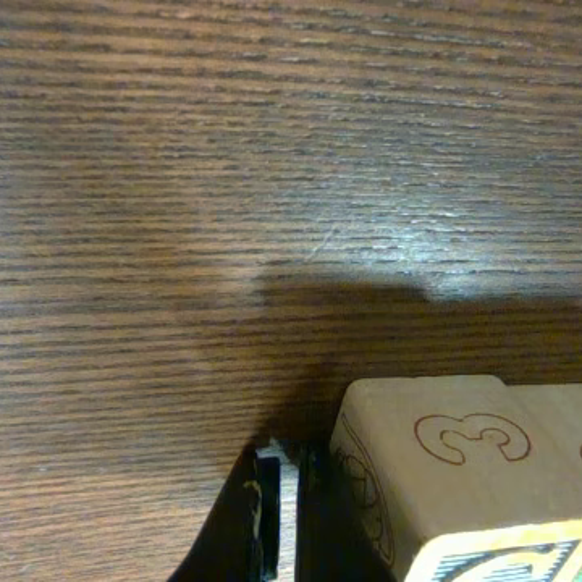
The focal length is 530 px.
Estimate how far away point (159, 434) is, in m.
0.09
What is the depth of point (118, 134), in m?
0.06
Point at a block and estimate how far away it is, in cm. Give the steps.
Position in the image: (471, 501)
Opposite edges: (351, 478), (581, 478)
Size in pixels = 581 − 351 = 230 px
Actual size ≈ 3.4 cm
Depth = focal length × actual size ÷ size in pixels = 530 × 3.4 ÷ 230 = 7.8 cm
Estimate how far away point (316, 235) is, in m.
0.07
